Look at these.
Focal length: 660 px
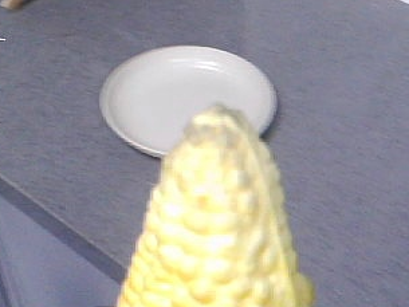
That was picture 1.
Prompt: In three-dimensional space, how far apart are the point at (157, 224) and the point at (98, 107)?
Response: Around 72.7 centimeters

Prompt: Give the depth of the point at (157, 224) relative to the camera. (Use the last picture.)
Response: Around 10.5 centimeters

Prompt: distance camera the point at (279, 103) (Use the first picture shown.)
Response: Around 82.5 centimeters

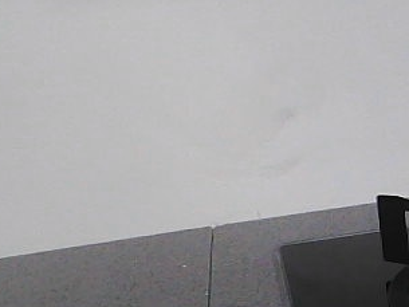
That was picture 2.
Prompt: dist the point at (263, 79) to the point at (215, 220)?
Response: Around 15.1 centimeters

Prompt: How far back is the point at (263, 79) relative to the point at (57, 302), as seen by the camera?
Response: Around 10.0 centimeters

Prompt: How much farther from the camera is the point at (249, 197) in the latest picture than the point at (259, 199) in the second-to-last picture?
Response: 56.7 centimeters

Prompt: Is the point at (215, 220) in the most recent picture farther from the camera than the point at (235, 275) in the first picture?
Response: Yes

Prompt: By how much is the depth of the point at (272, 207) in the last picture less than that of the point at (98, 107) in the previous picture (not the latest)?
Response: 14.7 centimeters

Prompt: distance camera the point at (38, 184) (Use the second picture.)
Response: Around 67.4 centimeters

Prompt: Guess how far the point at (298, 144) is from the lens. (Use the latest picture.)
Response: Around 65.8 centimeters

